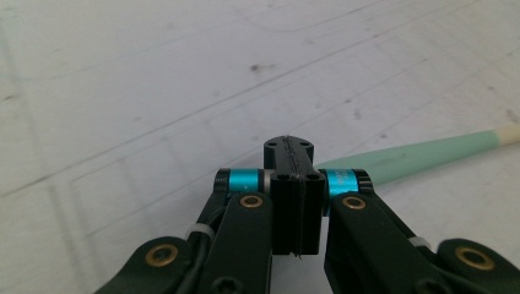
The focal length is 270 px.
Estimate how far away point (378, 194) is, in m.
0.114
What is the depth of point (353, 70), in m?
0.151
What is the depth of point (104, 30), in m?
0.146
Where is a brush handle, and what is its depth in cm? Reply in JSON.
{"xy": [390, 163], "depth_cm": 12.3}
